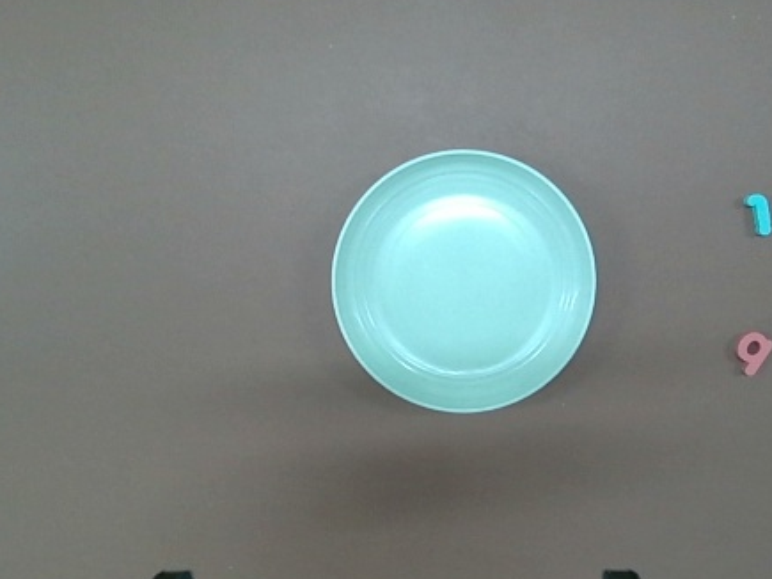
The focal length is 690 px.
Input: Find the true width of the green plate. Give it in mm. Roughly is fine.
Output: 197
